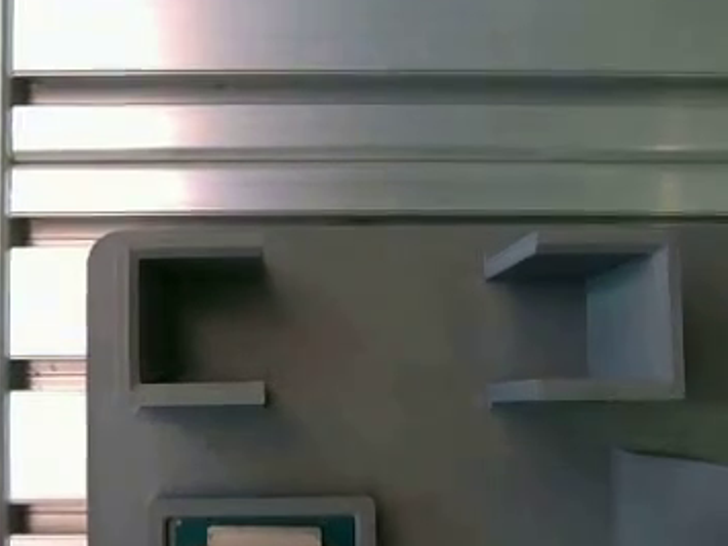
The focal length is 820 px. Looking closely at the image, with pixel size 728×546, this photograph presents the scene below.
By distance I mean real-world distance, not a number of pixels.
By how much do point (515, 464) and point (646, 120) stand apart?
0.10 meters

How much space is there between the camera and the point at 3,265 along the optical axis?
0.22 metres

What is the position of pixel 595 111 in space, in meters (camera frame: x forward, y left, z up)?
(0.247, -0.065, 0.045)

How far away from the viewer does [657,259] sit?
0.20 meters

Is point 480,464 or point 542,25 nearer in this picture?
point 480,464

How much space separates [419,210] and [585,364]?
0.06m

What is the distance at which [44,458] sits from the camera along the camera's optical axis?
0.693ft

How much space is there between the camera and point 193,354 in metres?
0.21

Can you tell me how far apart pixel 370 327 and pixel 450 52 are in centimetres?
8.2

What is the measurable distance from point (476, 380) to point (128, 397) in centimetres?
9.6

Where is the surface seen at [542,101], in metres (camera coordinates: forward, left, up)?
(0.246, -0.050, 0.048)

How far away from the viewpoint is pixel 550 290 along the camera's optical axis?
9.02 inches

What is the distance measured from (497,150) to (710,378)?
85mm

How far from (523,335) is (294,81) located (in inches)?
3.77

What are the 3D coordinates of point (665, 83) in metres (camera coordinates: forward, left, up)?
(0.251, -0.084, 0.053)

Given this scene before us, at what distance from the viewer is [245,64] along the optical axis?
0.23m

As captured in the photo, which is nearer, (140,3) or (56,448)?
(56,448)

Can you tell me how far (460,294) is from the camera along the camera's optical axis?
0.23m

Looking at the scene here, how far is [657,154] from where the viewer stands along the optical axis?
0.25 meters

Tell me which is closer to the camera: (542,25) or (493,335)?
(493,335)

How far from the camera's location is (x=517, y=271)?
21.5 centimetres
